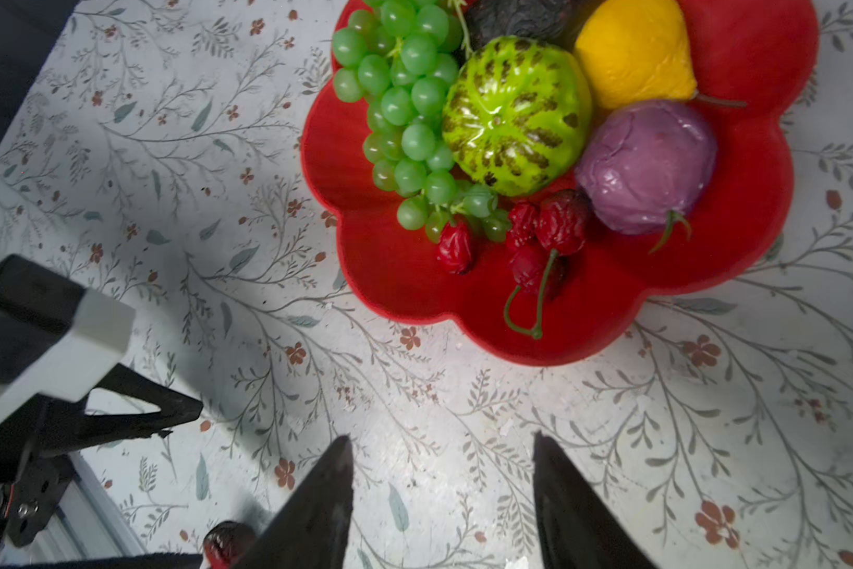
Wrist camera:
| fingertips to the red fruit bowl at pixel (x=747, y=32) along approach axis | 12.9 centimetres |
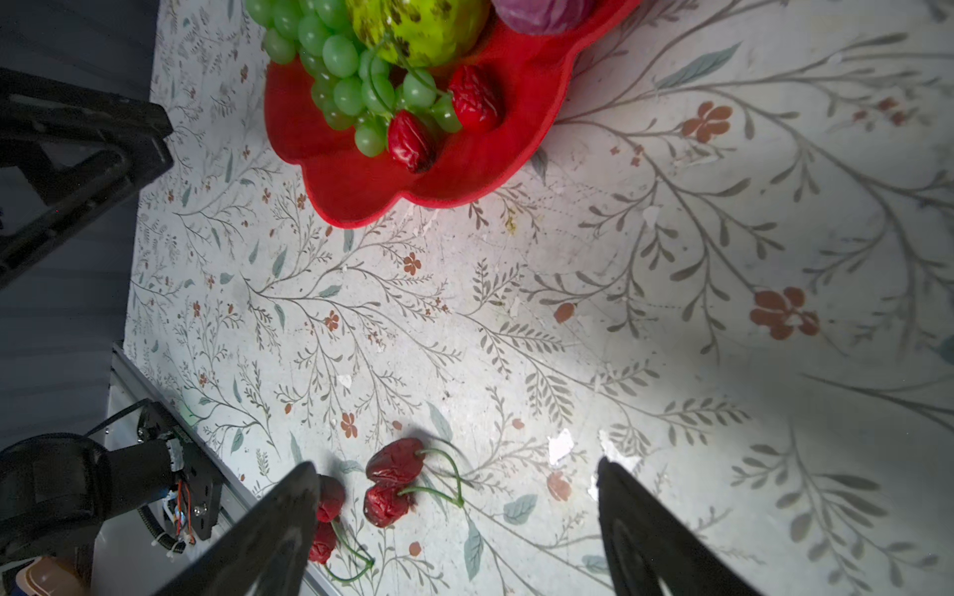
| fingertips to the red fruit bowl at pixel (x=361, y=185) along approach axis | 14.4 centimetres |
